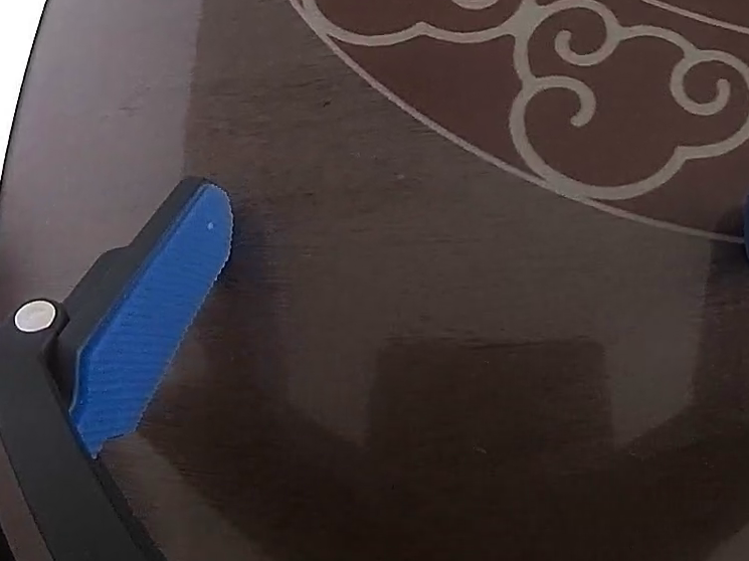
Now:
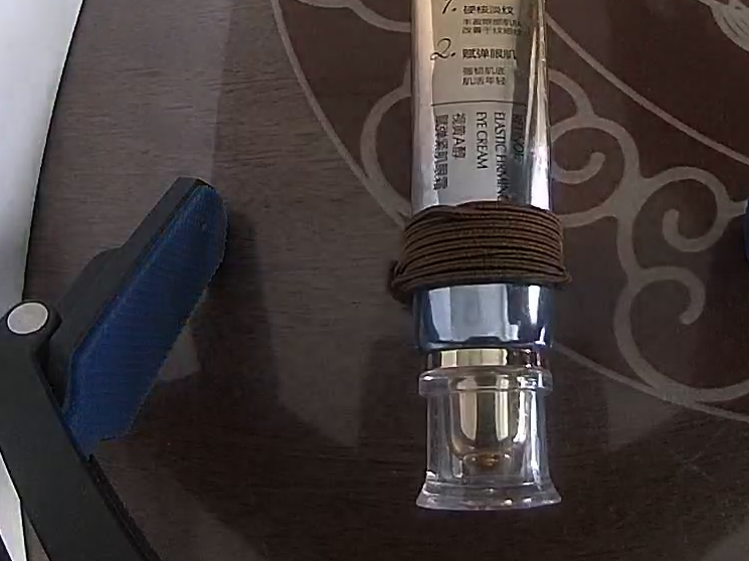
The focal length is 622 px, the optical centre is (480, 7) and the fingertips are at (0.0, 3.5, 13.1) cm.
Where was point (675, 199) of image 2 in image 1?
[567, 22]
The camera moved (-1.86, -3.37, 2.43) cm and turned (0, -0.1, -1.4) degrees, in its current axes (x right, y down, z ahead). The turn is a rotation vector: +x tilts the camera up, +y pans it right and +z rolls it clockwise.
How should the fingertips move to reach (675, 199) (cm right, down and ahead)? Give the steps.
Match in image 1: (567, 22)
Lens distortion: noticeable, but triangulation still works here
With the camera's turn undone = (567, 22) rotated by (0, 0.1, 1.4) degrees = (568, 24)
Shift in y = 24 − 199 = -175 px
Pixels from centre = 24 − 7 = 17 px
Depth = (focal length × move down − pixels from centre × move ahead) / shift = (622 × (-3.37) − 17 × 2.43) / (-175) = (-2096.14 − 41.31) / (-175) = -2137.45 / (-175) = 12.2 cm
Right of the camera ≈ 4.1 cm
Down from the camera ≈ 4.0 cm
From the fingertips = (right, down, depth) − fingertips = (4.1, 4.0, 12.2) − (0.0, 3.5, 13.1) = (4.1, 0.5, -0.9) cm
Would the fingertips close on that exact spot? maybe
